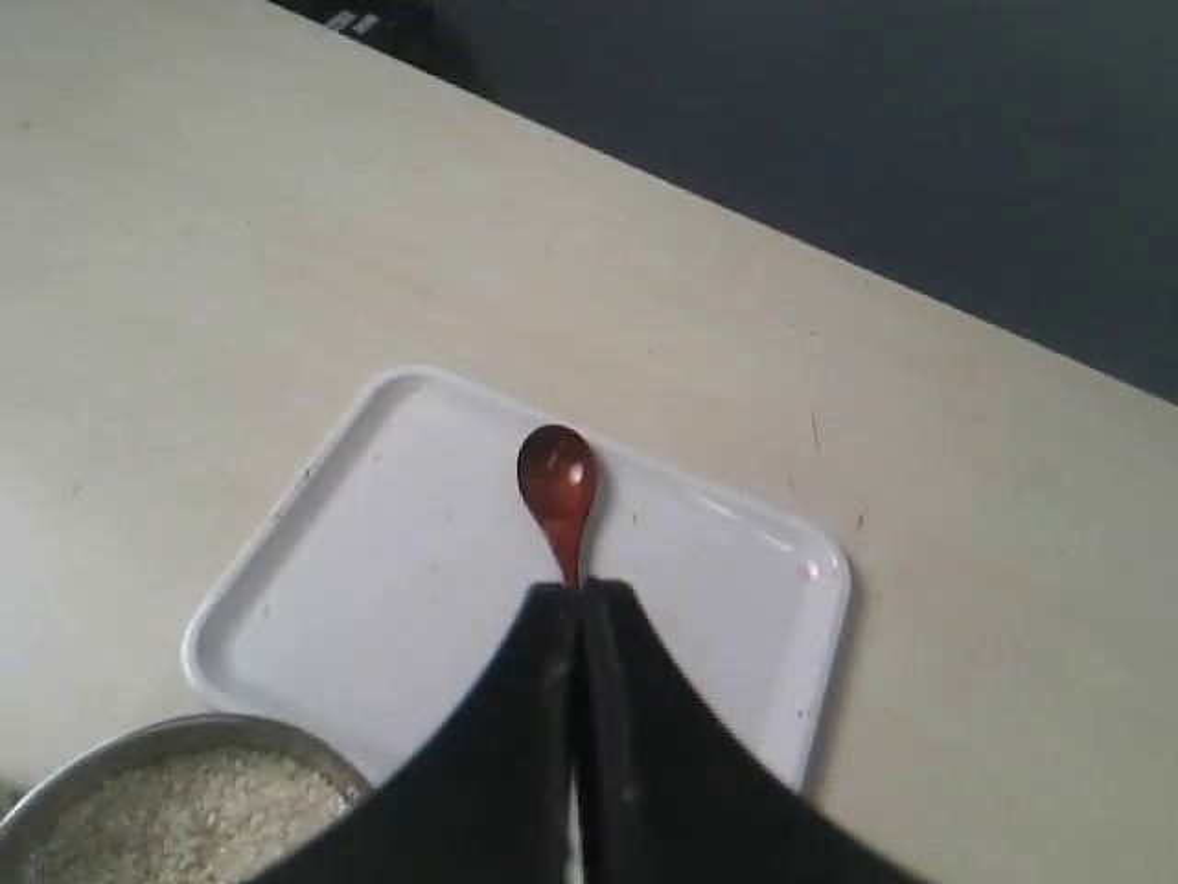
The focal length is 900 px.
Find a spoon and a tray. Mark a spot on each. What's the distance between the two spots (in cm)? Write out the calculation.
Spoon: at (558, 465), depth ≈ 44.7 cm
Tray: at (370, 599), depth ≈ 41.1 cm
Offset in the image plane ≈ 10.2 cm
Depth offset = 44.7 − 41.1 = 3.6 cm
Total distance = √(offset in the image plane² + depth offset²) = √(10.2² + 3.6²) = 10.8 cm
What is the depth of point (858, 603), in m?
0.436
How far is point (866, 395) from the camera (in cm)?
51.4
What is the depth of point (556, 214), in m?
0.577
